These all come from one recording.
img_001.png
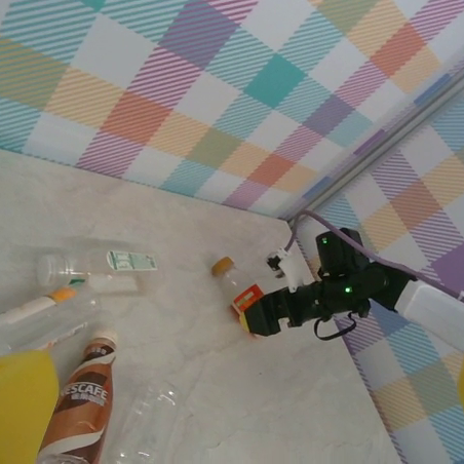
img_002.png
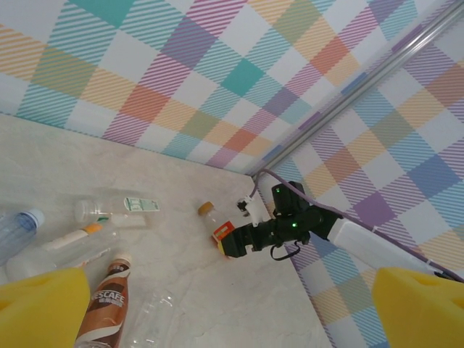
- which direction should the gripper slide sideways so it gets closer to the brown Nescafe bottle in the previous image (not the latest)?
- Left
